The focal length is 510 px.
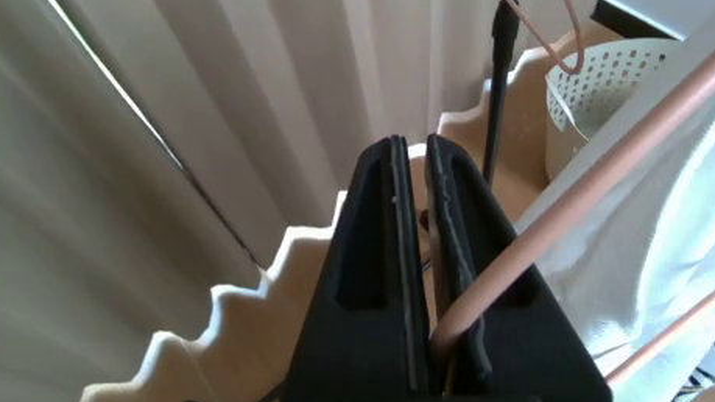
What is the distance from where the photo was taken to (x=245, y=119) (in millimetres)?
930

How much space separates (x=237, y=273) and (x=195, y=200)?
12.43 inches

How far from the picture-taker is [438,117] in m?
1.311

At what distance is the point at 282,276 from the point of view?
4.437ft

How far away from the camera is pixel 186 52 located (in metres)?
0.763

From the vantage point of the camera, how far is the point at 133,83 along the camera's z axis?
743 millimetres

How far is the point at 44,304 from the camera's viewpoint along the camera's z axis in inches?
35.77

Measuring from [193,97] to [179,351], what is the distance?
2.405ft

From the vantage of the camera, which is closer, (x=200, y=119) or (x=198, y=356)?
(x=200, y=119)

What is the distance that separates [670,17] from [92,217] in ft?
4.432

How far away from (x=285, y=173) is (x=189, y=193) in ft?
0.730

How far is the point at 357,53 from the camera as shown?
96.0 centimetres

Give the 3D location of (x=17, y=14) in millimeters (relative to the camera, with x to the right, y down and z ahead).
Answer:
(-395, -217, 587)

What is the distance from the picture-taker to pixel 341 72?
98.1 cm

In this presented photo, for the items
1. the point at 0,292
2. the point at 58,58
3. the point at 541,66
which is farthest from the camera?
the point at 541,66

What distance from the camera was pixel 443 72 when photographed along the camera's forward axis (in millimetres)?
1171

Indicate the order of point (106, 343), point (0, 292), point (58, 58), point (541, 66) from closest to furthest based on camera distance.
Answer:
point (58, 58) → point (0, 292) → point (106, 343) → point (541, 66)

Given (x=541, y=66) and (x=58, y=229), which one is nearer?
(x=58, y=229)

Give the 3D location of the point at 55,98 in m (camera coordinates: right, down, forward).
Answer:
(-0.409, -0.139, 0.688)

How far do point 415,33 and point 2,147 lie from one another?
0.726 metres

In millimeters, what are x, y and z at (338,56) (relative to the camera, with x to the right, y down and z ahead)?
(-35, -273, 944)

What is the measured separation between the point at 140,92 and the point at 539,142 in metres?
1.114
